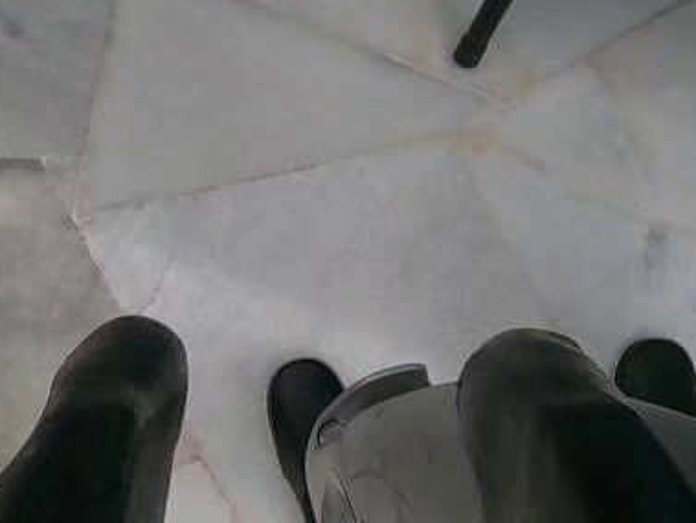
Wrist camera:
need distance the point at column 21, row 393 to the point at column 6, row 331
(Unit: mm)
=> 52 mm
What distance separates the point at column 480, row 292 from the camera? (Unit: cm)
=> 62.5 cm
